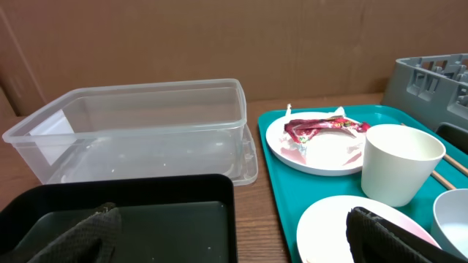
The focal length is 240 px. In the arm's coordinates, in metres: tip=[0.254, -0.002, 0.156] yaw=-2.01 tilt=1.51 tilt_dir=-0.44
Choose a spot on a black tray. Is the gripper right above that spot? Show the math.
Black tray: pixel (176, 208)
Spot straight below the gripper: below the picture
Gap right in the picture ~ -0.082 m
Gap up in the picture ~ 0.156 m
Picture right, in the arm's axes = (cos(yaw), sin(yaw)) = (cos(-2.01), sin(-2.01)) = (-0.425, -0.905)
Picture up, in the arm's axes = (-sin(yaw), cos(yaw)) = (0.905, -0.425)
Move = gap right * picture right + gap up * picture up = -0.082 * (-0.425, -0.905) + 0.156 * (0.905, -0.425) = (0.176, 0.008) m
New position = tip + move = (0.254, -0.002) + (0.176, 0.008) = (0.430, 0.006) m
Distance to move = sqrt(0.176**2 + 0.008**2) = 0.176 m
Lined up (within 0.02 m)? 0.176 >= 0.02, so no
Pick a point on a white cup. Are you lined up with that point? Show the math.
White cup: pixel (400, 176)
Spot straight below the gripper: below the picture
Gap right in the picture ~ 0.182 m
Gap up in the picture ~ 0.137 m
Picture right, in the arm's axes = (cos(yaw), sin(yaw)) = (cos(-2.01), sin(-2.01)) = (-0.425, -0.905)
Picture up, in the arm's axes = (-sin(yaw), cos(yaw)) = (0.905, -0.425)
Move = gap right * picture right + gap up * picture up = 0.182 * (-0.425, -0.905) + 0.137 * (0.905, -0.425) = (0.047, -0.223) m
New position = tip + move = (0.254, -0.002) + (0.047, -0.223) = (0.301, -0.225) m
Distance to move = sqrt(0.047**2 + (-0.223)**2) = 0.228 m
Lined up (within 0.02 m)? 0.228 >= 0.02, so no
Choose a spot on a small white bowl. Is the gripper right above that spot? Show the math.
Small white bowl: pixel (449, 211)
Spot straight below the gripper: below the picture
Gap right in the picture ~ 0.230 m
Gap up in the picture ~ 0.114 m
Picture right, in the arm's axes = (cos(yaw), sin(yaw)) = (cos(-2.01), sin(-2.01)) = (-0.425, -0.905)
Picture up, in the arm's axes = (-sin(yaw), cos(yaw)) = (0.905, -0.425)
Move = gap right * picture right + gap up * picture up = 0.230 * (-0.425, -0.905) + 0.114 * (0.905, -0.425) = (0.005, -0.257) m
New position = tip + move = (0.254, -0.002) + (0.005, -0.257) = (0.259, -0.259) m
Distance to move = sqrt(0.005**2 + (-0.257)**2) = 0.257 m
Lined up (within 0.02 m)? 0.257 >= 0.02, so no
